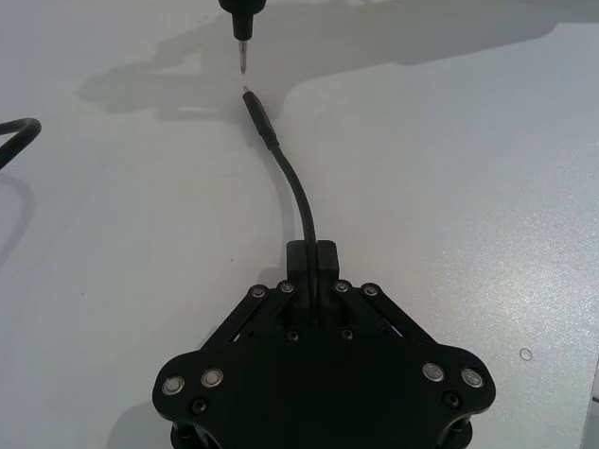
**Question:** Relative to the camera, is pixel 332,128 farther off than pixel 109,401?
**Answer:** yes

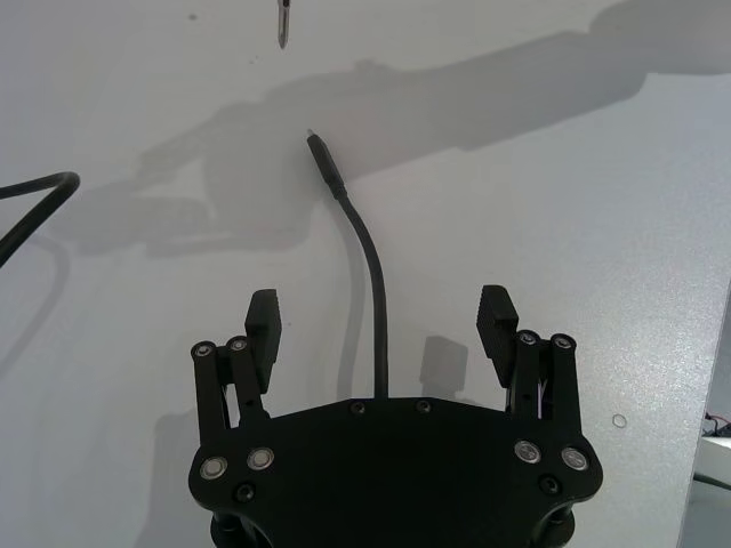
**Question:** Relative to the camera, is pixel 318,145 farther off than pixel 190,33?
**Answer:** no

